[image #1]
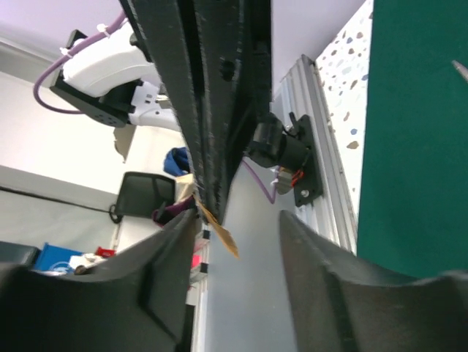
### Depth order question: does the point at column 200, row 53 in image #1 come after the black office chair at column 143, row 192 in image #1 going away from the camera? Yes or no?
No

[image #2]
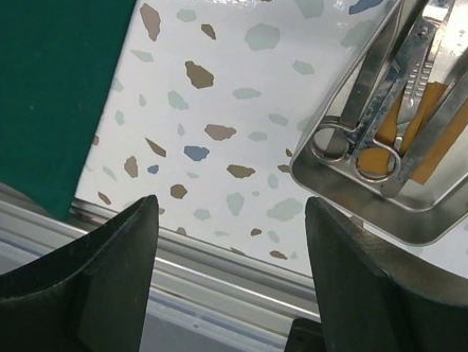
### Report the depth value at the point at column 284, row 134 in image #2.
24.7 cm

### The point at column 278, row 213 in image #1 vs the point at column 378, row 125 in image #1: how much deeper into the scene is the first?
17.9 cm

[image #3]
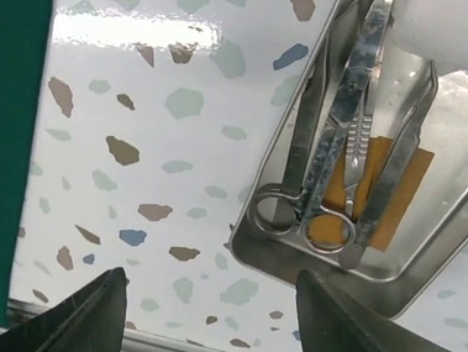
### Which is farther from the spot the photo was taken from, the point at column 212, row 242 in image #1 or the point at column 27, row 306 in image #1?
The point at column 212, row 242 in image #1

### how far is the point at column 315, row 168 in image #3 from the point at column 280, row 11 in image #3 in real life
6.8 cm

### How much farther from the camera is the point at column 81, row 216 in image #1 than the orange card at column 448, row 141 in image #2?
211.9 cm

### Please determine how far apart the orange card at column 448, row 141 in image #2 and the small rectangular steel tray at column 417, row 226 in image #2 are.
5.1 cm

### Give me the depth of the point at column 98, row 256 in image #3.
30.0 cm

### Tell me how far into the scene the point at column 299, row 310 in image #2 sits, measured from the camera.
34.0 cm

